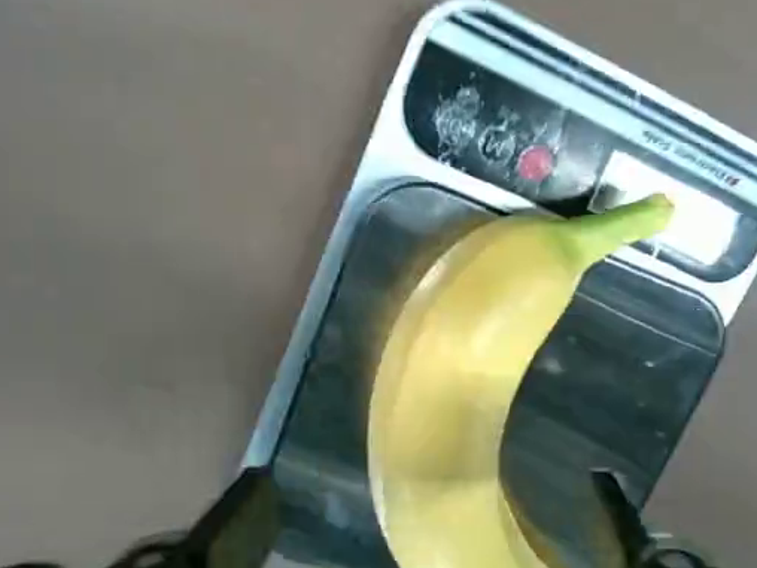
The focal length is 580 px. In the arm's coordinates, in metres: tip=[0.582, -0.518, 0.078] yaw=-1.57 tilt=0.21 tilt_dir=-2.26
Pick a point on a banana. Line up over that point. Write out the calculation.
Banana: at (464, 422)
Where the gripper would land: (429, 457)
Offset right in the picture ≈ 0.011 m
Offset up in the picture ≈ 0.010 m
Picture right, in the arm's axes = (cos(yaw), sin(yaw)) = (cos(-1.57), sin(-1.57)) = (0.001, -1.000)
Picture up, in the arm's axes = (-sin(yaw), cos(yaw)) = (1.000, 0.001)
Move = offset right × picture right + offset up × picture up = 0.011 × (0.001, -1.000) + 0.010 × (1.000, 0.001) = (0.010, -0.011) m
New position = tip + move = (0.582, -0.518) + (0.010, -0.011) = (0.592, -0.529) m
Distance to move = √(0.010² + (-0.011)²) = 0.015 m
Lined up already (within 0.02 m)? 0.015 < 0.02, so yes
